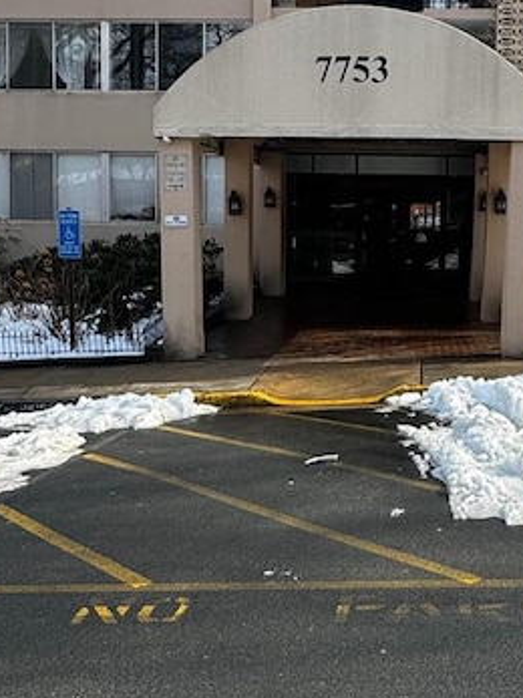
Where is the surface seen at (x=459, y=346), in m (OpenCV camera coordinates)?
(2.89, -0.04, 14.37)

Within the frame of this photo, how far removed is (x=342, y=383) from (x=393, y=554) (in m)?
6.11

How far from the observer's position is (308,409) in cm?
1132

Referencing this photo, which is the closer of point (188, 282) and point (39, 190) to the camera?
point (188, 282)

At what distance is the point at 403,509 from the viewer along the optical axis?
283 inches

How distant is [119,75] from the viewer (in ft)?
67.8

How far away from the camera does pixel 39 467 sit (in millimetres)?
8890

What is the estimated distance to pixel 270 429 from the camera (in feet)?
34.0

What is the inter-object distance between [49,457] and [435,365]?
5748 millimetres

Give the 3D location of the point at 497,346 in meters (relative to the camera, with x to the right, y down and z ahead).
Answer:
(3.41, -0.04, 14.18)

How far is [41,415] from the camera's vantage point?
11.1 m

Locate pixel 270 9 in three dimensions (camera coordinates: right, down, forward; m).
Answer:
(0.19, -6.90, 19.88)

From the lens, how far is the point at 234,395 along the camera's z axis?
38.6ft

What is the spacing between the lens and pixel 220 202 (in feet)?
67.4

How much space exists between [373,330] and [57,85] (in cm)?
928

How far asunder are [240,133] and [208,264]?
646 centimetres

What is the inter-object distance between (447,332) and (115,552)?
1008cm

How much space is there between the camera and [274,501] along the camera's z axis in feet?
25.1

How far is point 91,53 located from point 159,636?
57.5 feet
